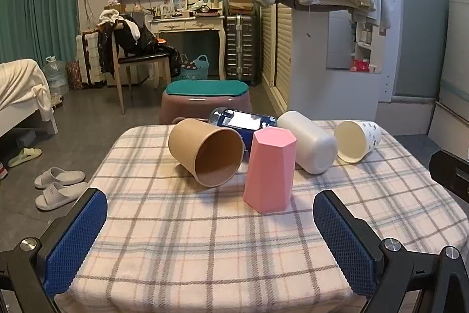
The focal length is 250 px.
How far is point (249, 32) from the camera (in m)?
2.29
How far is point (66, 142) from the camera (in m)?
1.54
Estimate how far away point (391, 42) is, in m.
1.18
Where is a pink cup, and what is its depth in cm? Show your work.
Pixel: (272, 163)
Endpoints: (248, 167), (293, 174)
Apparent size = sqrt((293 - 248)**2 + (174 - 167)**2) = 46 px
Actual size ~ 5.5 cm
Distance = focal length * actual size / apparent size = 250 * 5.5 / 46 = 29.9 cm
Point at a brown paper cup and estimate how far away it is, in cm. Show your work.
Pixel: (213, 167)
Endpoints: (168, 144), (240, 163)
Apparent size = sqrt((240 - 168)**2 + (163 - 144)**2) = 74 px
Actual size ~ 11.3 cm
Distance = focal length * actual size / apparent size = 250 * 11.3 / 74 = 38.2 cm
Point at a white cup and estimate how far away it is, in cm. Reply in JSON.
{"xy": [358, 137], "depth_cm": 35.8}
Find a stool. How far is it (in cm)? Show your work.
Pixel: (185, 99)
Endpoints: (161, 103), (248, 93)
Apparent size = sqrt((248 - 161)**2 + (103 - 93)**2) = 88 px
Actual size ~ 31.8 cm
Distance = focal length * actual size / apparent size = 250 * 31.8 / 88 = 90.3 cm
